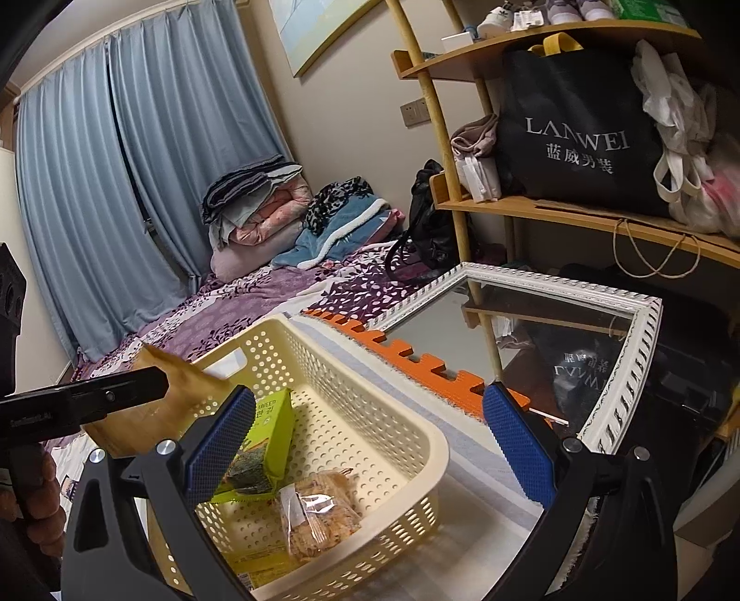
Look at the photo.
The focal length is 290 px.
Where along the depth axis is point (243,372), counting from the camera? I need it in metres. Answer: Roughly 0.321m
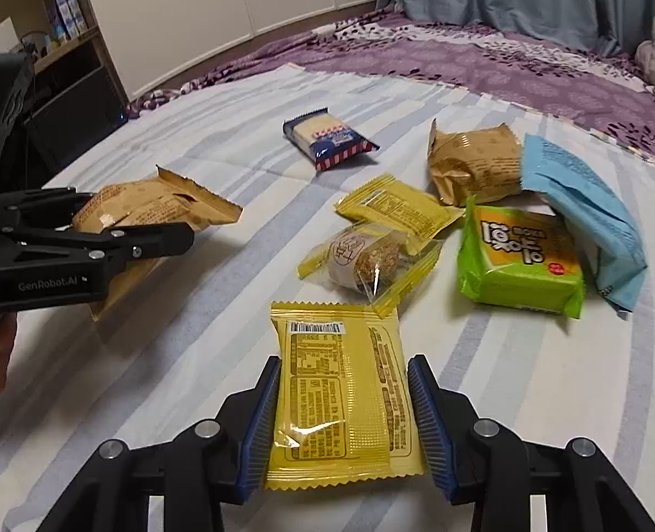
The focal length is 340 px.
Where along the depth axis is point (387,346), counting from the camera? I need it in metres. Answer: Roughly 0.124m
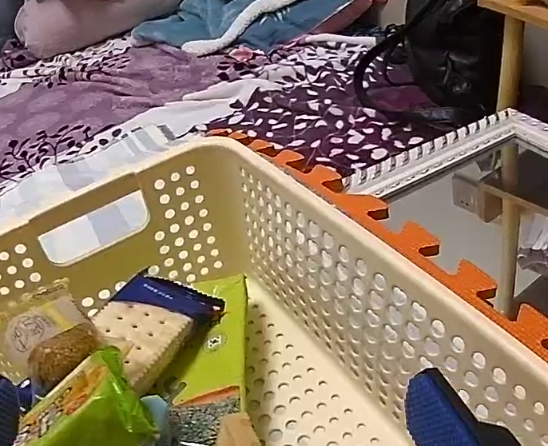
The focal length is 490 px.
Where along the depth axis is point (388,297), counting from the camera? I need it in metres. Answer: Roughly 0.203m
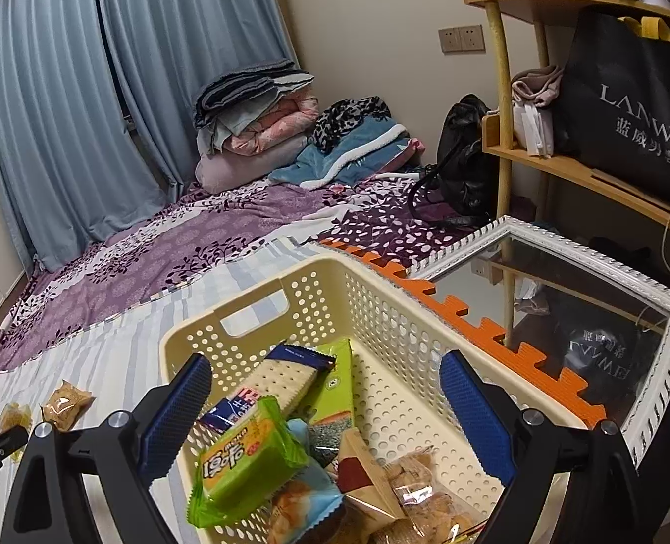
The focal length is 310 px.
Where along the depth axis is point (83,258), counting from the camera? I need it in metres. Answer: Roughly 1.125m
